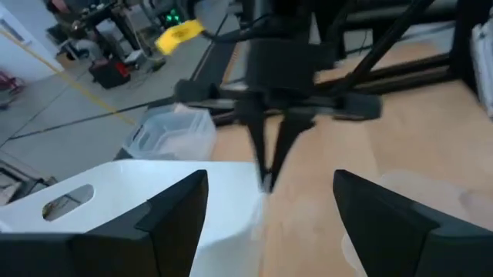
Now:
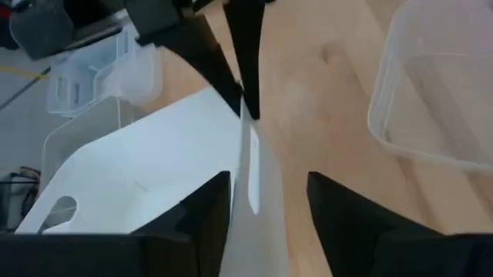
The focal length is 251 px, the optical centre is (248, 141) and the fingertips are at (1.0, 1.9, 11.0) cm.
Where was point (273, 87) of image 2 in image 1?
[289, 196]
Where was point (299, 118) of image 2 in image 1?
[300, 224]
